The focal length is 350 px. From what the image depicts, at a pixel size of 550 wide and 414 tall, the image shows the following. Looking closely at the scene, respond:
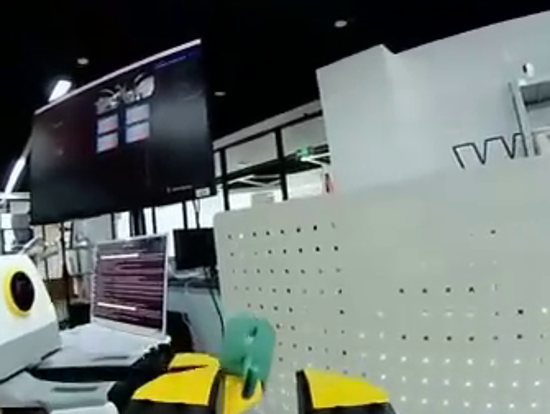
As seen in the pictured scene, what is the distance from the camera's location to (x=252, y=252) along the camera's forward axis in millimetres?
486

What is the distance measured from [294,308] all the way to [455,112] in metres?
2.617

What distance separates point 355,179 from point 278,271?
8.370ft

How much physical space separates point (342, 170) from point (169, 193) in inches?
96.01

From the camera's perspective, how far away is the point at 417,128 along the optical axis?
2670 mm

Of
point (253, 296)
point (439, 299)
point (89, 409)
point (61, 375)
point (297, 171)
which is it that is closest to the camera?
point (89, 409)

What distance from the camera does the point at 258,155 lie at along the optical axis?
456.3 cm

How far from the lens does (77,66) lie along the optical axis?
2440 millimetres

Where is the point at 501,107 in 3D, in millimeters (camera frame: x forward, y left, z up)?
(2180, -1746, 752)

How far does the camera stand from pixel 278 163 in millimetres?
4317

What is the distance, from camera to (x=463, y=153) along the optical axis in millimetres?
2414

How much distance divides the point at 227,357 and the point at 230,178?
4.788 metres

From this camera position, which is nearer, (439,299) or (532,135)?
(439,299)

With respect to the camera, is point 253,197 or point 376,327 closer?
point 376,327

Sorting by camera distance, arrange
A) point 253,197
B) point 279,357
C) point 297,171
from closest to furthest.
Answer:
point 279,357
point 297,171
point 253,197

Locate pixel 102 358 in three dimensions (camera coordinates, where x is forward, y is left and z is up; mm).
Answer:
(166, 96, -87)

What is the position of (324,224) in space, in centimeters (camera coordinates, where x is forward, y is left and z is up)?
(40.6, -5.8, -2.0)

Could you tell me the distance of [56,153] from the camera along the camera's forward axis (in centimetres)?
79.9

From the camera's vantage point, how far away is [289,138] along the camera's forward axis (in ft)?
13.768

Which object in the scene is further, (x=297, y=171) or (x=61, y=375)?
(x=297, y=171)

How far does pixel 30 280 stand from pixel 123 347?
606mm

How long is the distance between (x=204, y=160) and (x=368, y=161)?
2352 mm

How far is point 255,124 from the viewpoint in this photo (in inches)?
175.48
